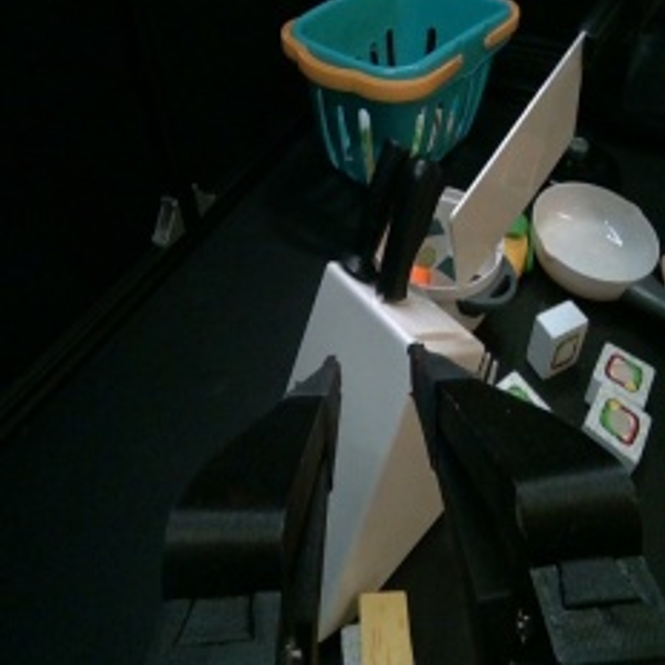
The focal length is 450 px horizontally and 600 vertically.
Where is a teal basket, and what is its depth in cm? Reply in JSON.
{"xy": [428, 81], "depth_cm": 43.1}
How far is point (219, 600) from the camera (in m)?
0.069
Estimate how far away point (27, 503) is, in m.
0.310
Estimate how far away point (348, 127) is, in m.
0.487
